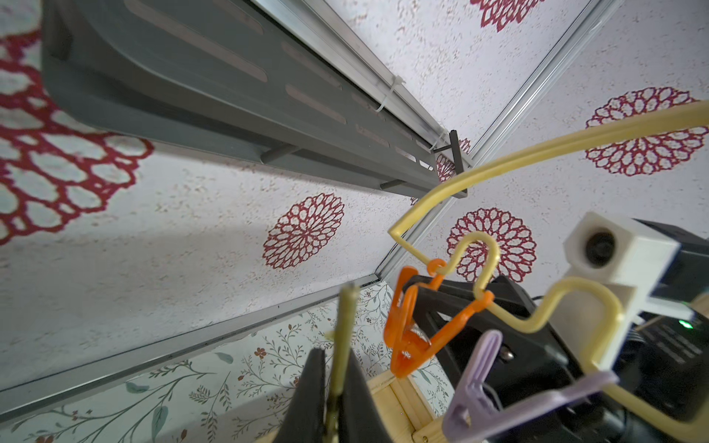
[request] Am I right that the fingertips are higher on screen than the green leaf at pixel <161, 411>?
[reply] yes
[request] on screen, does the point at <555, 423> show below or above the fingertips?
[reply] below
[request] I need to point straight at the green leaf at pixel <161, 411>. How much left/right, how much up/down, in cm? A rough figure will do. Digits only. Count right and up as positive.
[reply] (-21, -24)
